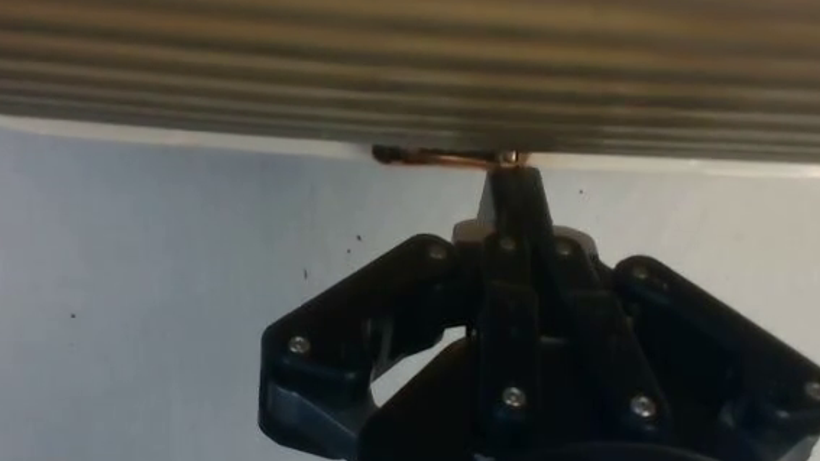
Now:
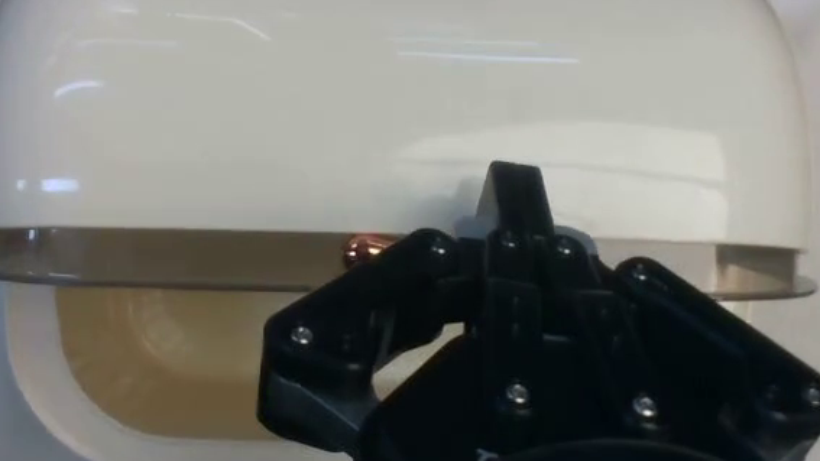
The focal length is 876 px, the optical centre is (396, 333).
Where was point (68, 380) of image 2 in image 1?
out of view
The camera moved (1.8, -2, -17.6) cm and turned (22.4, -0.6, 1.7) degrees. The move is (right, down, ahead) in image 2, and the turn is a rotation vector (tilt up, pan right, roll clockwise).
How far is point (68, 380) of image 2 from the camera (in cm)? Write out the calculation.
Same point in image 1: out of view, so can't triangulate
Depth ≈ 42.0 cm
